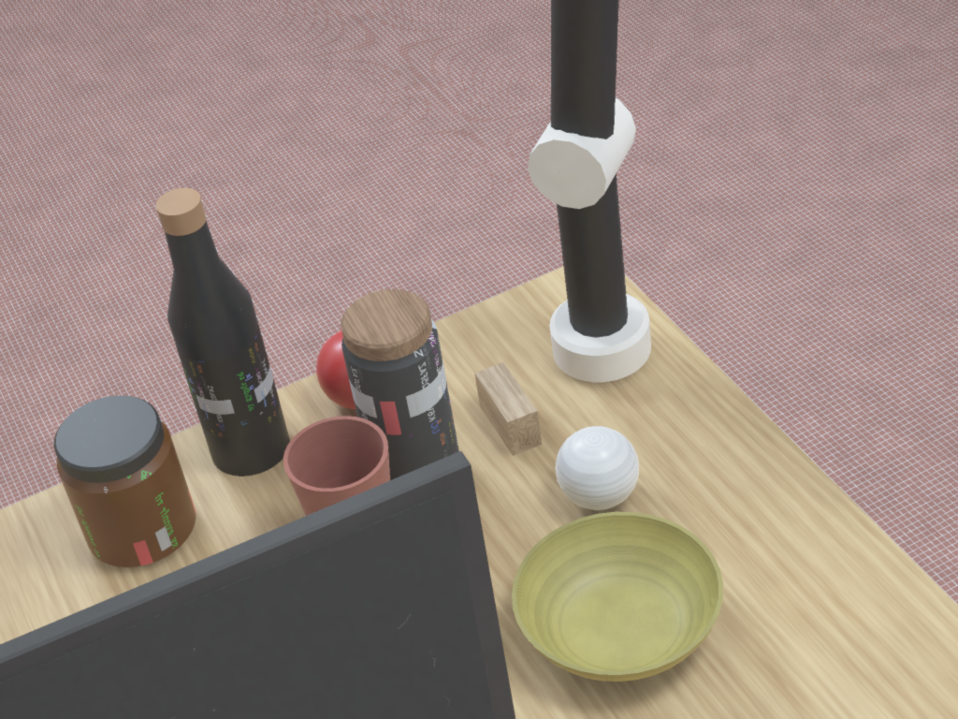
Input: Checking: how far is the bottle @ 220,344 from my camera right now?
a. 1189 mm
b. 752 mm
Output: a.
Input: Straight-line distance, the ball @ 597,468 to the bottle @ 220,344?
a. 111 mm
b. 174 mm
c. 273 mm
Output: c.
Input: How far back from the lens is the bowl @ 617,595?
a. 246 mm
b. 530 mm
c. 2457 mm
d. 1141 mm
Output: d.
